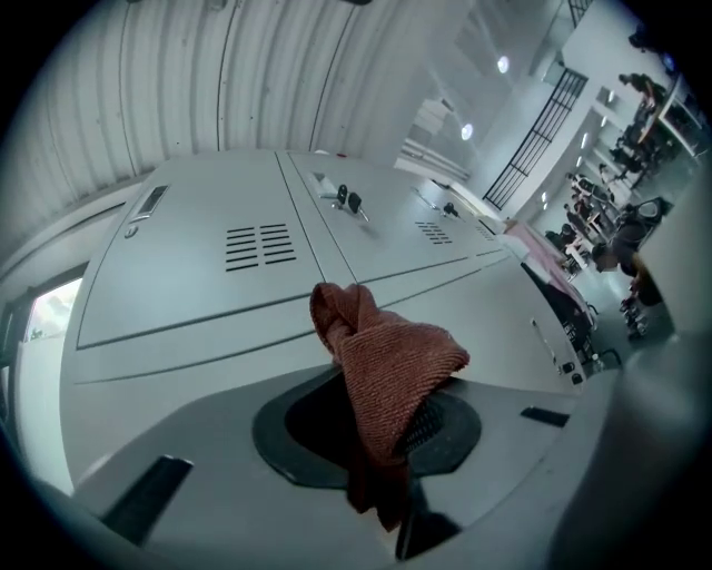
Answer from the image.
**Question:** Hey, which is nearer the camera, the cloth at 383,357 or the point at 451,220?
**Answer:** cloth at 383,357

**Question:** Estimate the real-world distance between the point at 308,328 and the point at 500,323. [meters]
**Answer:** 0.267

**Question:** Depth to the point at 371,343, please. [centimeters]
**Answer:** 7.3

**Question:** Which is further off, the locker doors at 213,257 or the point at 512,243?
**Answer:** point at 512,243

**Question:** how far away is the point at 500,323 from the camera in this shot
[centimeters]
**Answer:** 20.6

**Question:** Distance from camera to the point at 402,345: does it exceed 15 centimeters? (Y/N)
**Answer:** N

